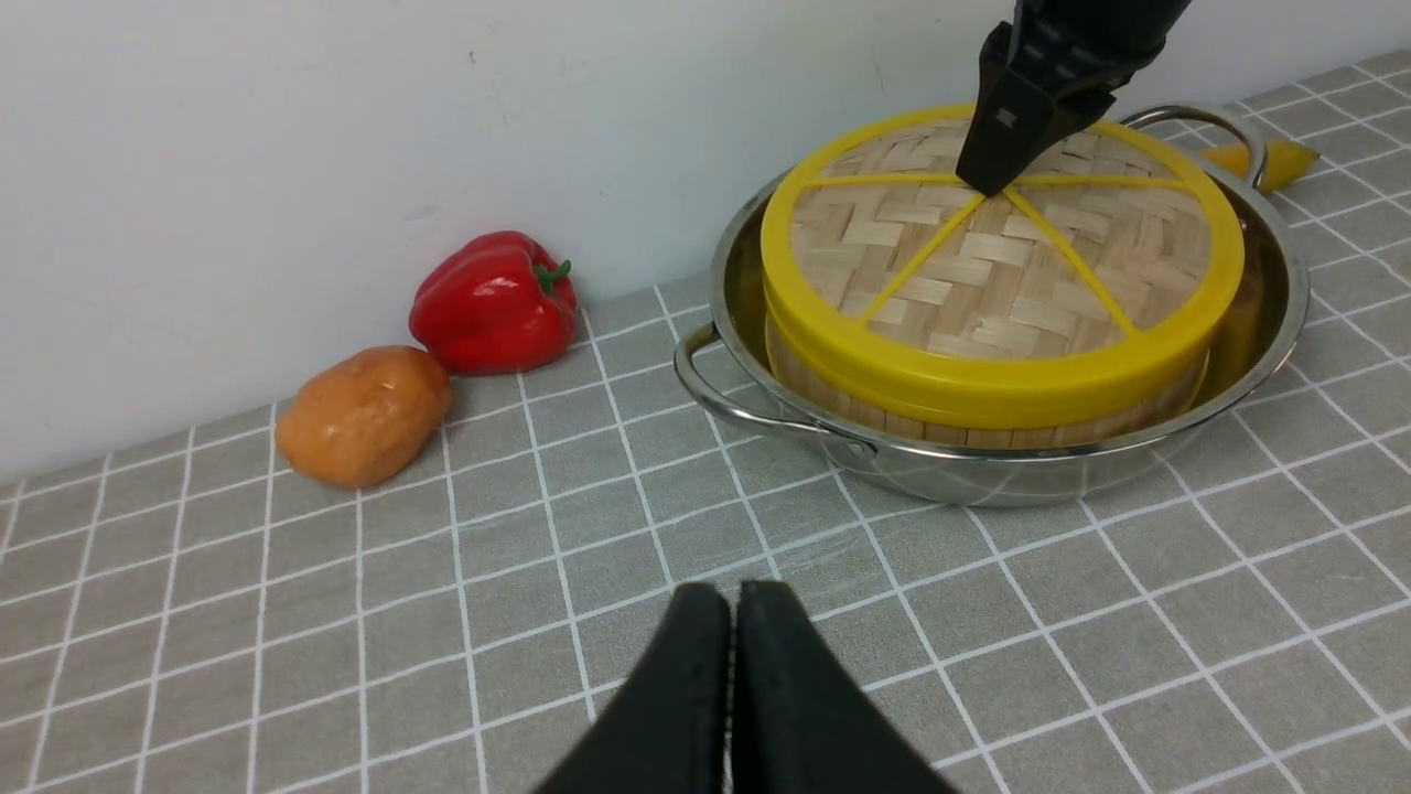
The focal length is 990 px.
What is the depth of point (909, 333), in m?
0.42
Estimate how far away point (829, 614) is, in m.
0.43
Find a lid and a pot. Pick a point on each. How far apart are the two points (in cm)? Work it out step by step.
Lid: pixel (1001, 312), depth ≈ 41.9 cm
Pot: pixel (952, 475), depth ≈ 42.1 cm
Offset in the image plane ≈ 7.2 cm
Depth offset = 42.1 - 41.9 = 0.2 cm
Total distance = sqrt(offset in the image plane^2 + depth offset^2) = sqrt(7.2^2 + 0.2^2) = 7.2 cm
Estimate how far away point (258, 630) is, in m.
0.47
